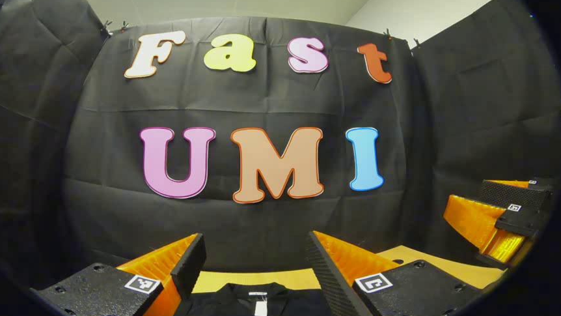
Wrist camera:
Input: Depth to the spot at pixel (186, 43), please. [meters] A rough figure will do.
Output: ~0.73 meters
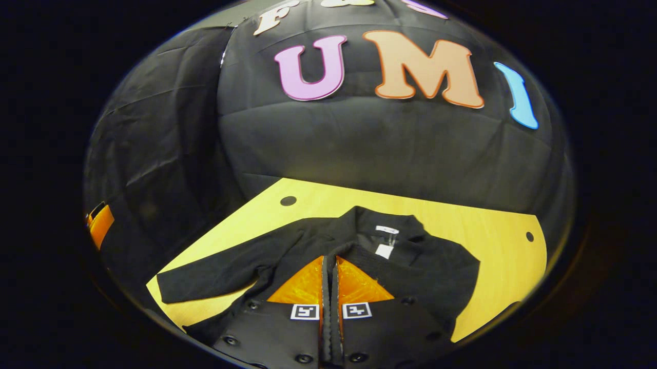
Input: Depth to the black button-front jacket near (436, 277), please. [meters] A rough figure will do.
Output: ~0.24 meters
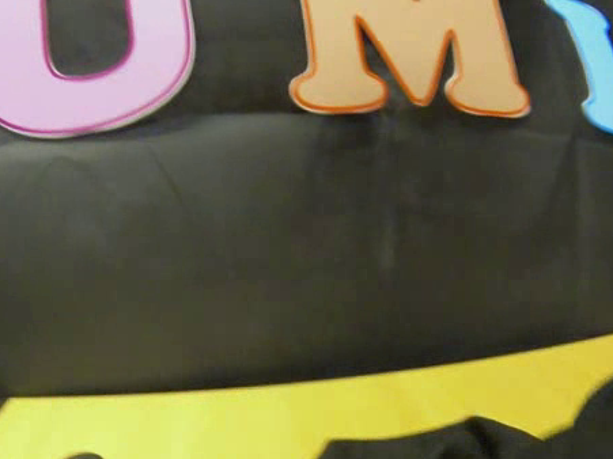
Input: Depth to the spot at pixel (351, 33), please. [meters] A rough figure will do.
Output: ~0.43 meters
